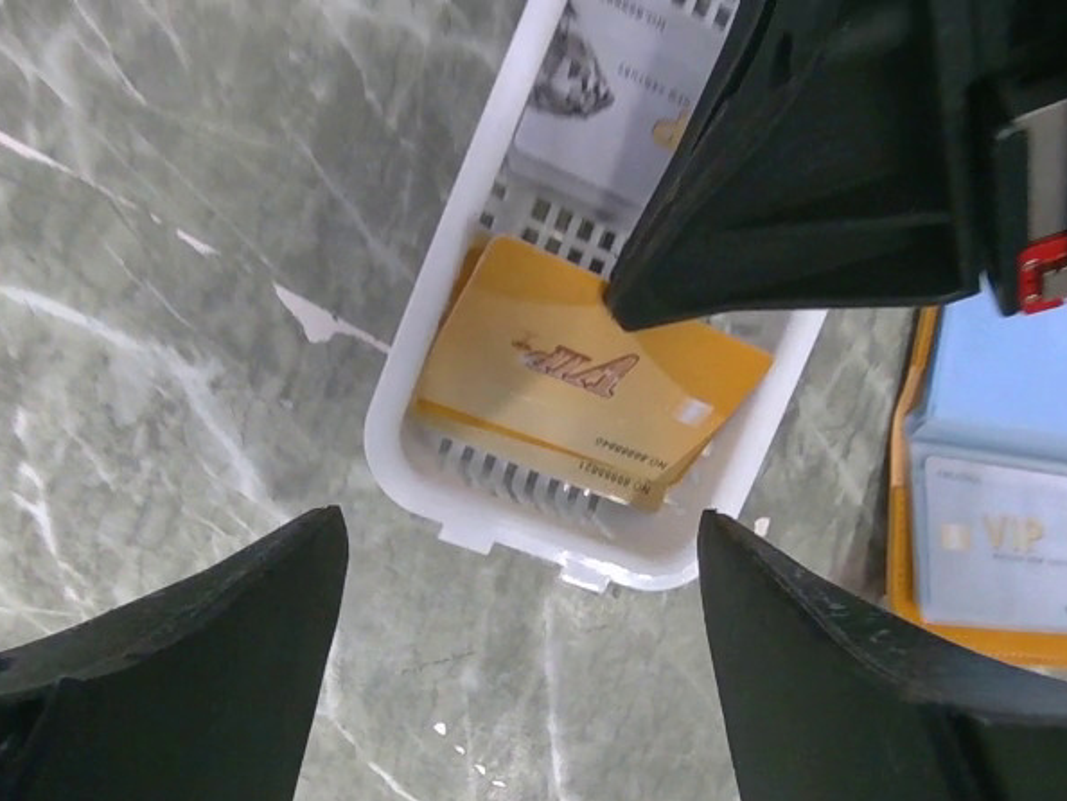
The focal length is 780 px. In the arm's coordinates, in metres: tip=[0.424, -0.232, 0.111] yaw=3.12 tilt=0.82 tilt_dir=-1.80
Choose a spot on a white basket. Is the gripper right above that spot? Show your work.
White basket: at (498, 503)
Spot straight below the gripper: (477, 476)
Gap right in the image ≈ 0.005 m
Gap up in the image ≈ -0.007 m
Image right, in the arm's axes = (cos(yaw), sin(yaw)) = (cos(3.12), sin(3.12)) = (-1.000, 0.022)
Image up, in the arm's axes = (-sin(yaw), cos(yaw)) = (-0.022, -1.000)
Move = gap right × image right + gap up × image up = 0.005 × (-1.000, 0.022) + (-0.007) × (-0.022, -1.000) = (-0.005, 0.007) m
Target = tip + move = (0.424, -0.232) + (-0.005, 0.007) = (0.419, -0.225) m
Distance to move = √((-0.005)² + 0.007²) = 0.009 m
Lined up (within 0.02 m)? 0.009 < 0.02, so yes
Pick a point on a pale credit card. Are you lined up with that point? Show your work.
Pale credit card: at (1021, 557)
Spot straight below the gripper: (477, 476)
Gap right in the image ≈ 0.195 m
Gap up in the image ≈ -0.034 m
Image right, in the arm's axes = (cos(yaw), sin(yaw)) = (cos(3.12), sin(3.12)) = (-1.000, 0.022)
Image up, in the arm's axes = (-sin(yaw), cos(yaw)) = (-0.022, -1.000)
Move = gap right × image right + gap up × image up = 0.195 × (-1.000, 0.022) + (-0.034) × (-0.022, -1.000) = (-0.194, 0.038) m
Target = tip + move = (0.424, -0.232) + (-0.194, 0.038) = (0.230, -0.194) m
Distance to move = √((-0.194)² + 0.038²) = 0.198 m
Lined up (within 0.02 m)? 0.198 ≥ 0.02, so no
